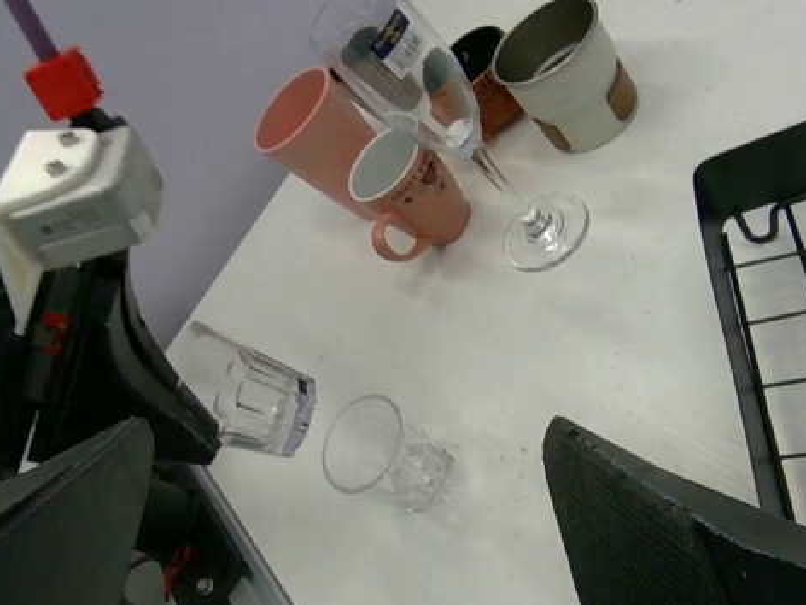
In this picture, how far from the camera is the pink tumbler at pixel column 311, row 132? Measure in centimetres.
I'd estimate 54.0 cm.
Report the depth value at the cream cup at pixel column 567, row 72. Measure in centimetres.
That's 43.2 cm.
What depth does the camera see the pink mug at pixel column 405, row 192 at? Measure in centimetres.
The pink mug at pixel column 405, row 192 sits about 48.9 cm away.
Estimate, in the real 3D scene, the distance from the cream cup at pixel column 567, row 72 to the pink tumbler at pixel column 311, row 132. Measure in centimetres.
Roughly 20.3 cm in a straight line.
